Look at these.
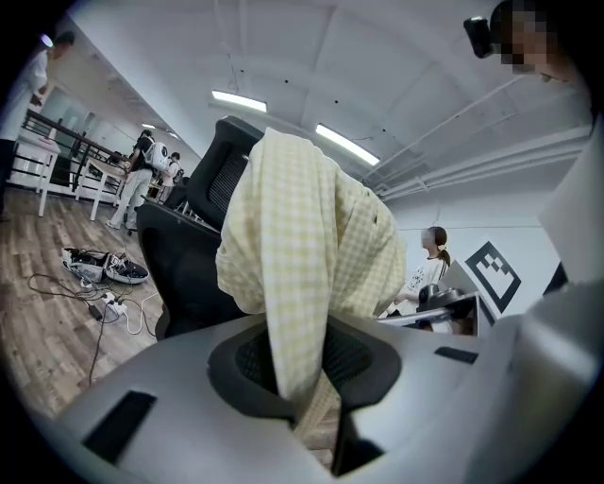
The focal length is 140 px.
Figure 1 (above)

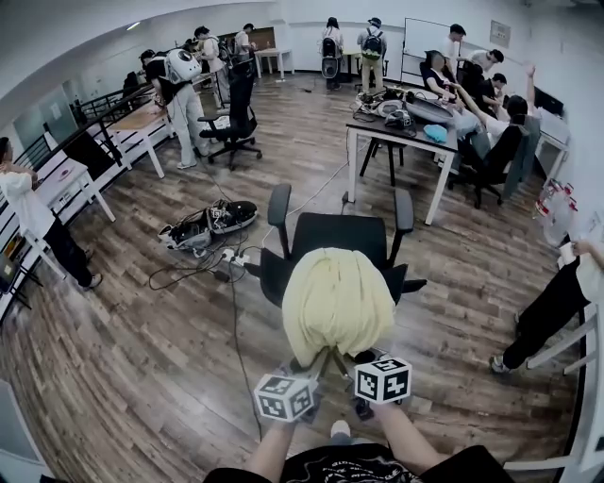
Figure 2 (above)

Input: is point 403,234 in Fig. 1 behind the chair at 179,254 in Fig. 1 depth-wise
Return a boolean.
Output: True
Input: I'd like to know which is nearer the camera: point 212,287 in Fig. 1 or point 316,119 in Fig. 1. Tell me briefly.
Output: Point 212,287 in Fig. 1 is the nearer one.
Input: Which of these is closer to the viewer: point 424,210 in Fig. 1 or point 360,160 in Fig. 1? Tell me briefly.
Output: Point 424,210 in Fig. 1 is nearer.
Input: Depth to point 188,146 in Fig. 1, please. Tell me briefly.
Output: Somewhere near 2.92 metres.
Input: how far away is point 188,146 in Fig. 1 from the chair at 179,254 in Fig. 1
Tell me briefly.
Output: About 4.86 metres, straight-line.
